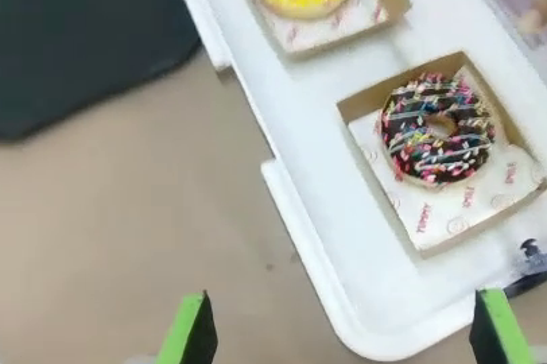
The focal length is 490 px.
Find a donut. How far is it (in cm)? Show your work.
Location: (433, 104)
Edge pixels: (414, 79), (459, 180)
Apparent size = sqrt((459 - 414)^2 + (180 - 79)^2) = 111 px
Real size: about 8.7 cm
Depth = focal length * real size / apparent size = 490 * 8.7 / 111 = 38.4 cm
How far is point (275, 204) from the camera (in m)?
0.360
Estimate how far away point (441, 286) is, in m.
0.358
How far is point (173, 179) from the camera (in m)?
0.385
